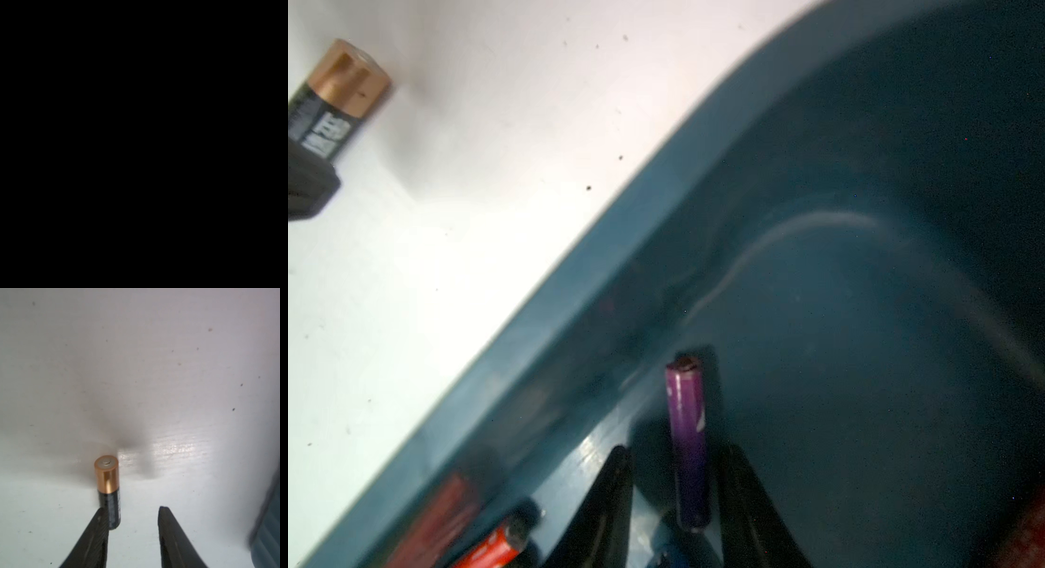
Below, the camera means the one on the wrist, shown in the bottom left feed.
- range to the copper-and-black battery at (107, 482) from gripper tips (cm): 3
